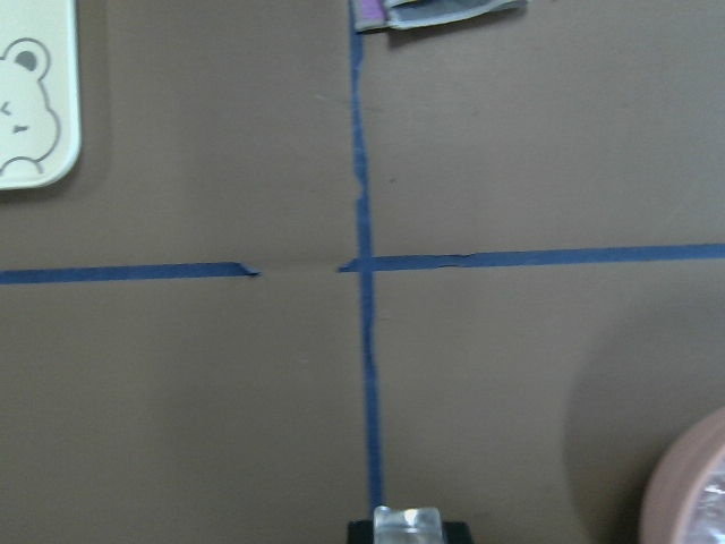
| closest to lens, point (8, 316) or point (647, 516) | point (647, 516) |
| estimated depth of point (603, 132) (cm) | 36 |
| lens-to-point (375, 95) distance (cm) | 36 |
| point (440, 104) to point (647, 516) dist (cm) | 28 |
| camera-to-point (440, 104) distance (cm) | 36 |
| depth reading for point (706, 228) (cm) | 35 |
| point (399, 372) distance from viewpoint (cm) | 36 |
